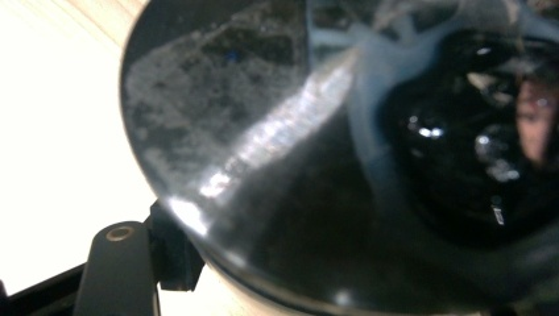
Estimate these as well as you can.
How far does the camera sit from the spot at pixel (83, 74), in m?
0.270 metres
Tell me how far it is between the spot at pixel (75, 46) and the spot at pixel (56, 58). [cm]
2.2 centimetres
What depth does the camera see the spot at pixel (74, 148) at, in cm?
26.5 centimetres
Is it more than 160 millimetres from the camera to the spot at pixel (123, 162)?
yes
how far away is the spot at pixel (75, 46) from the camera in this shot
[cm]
27.1 centimetres
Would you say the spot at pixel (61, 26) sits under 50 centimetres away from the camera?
yes
